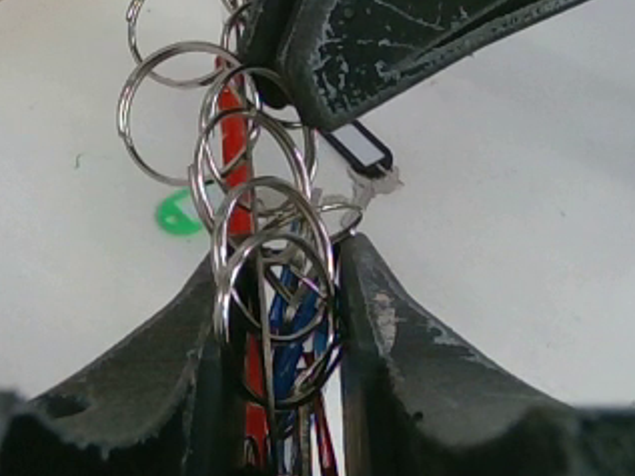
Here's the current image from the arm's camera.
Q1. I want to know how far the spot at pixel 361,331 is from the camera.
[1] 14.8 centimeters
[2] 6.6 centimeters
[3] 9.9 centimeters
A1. [3]

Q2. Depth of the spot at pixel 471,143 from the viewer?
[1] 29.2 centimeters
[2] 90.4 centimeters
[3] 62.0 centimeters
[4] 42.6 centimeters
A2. [4]

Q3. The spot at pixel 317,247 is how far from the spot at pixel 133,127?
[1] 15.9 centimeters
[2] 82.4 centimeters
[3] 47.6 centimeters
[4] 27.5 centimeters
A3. [4]

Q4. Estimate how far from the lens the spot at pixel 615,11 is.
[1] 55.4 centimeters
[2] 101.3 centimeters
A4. [1]

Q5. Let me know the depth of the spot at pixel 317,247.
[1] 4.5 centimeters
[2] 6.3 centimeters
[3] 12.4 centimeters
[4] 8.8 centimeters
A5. [3]

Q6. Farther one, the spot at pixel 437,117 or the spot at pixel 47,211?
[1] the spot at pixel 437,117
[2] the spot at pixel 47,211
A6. [1]

